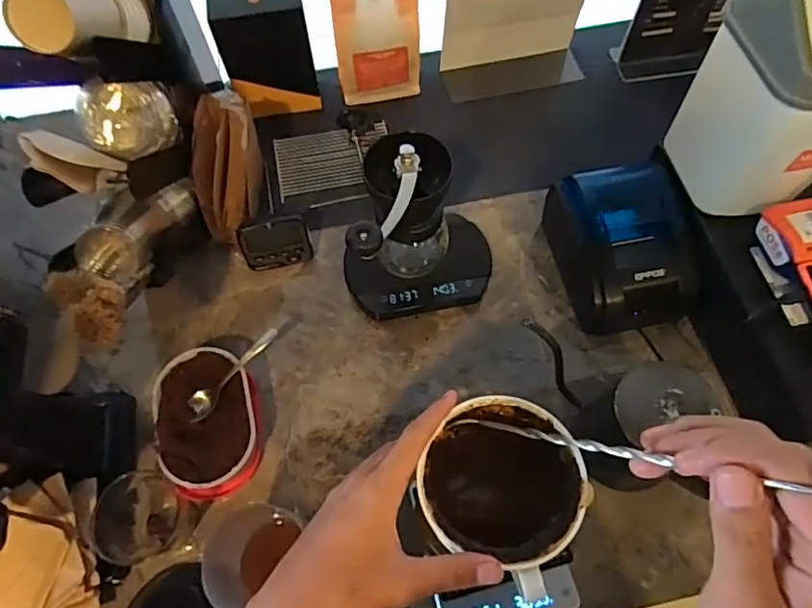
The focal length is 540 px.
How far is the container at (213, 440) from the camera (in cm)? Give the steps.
Edge pixels: (207, 346), (207, 500)
Real size across the view ≈ 16.5 cm
Size in the image = 500 − 346 = 154 px
Distance = focal length × real size / size in the image = 540 × 16.5 / 154 = 57.9 cm
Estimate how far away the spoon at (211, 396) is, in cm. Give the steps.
Edge pixels: (193, 412), (276, 329)
Real size across the view ≈ 12.9 cm
Size in the image = √((276 − 193)² + (412 − 329)²) = 117 px
Distance = focal length × real size / size in the image = 540 × 12.9 / 117 = 59.5 cm
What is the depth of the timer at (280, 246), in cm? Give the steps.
Edge pixels: (240, 250), (308, 235)
Real size across the view ≈ 8.8 cm
Size in the image = √((308 − 240)² + (250 − 235)²) = 70 px
Distance = focal length × real size / size in the image = 540 × 8.8 / 70 = 67.9 cm
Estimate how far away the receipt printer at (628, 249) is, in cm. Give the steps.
Edge pixels: (599, 169), (639, 328)
Real size across the view ≈ 19.2 cm
Size in the image = √((639 − 599)² + (328 − 169)²) = 164 px
Distance = focal length × real size / size in the image = 540 × 19.2 / 164 = 63.2 cm
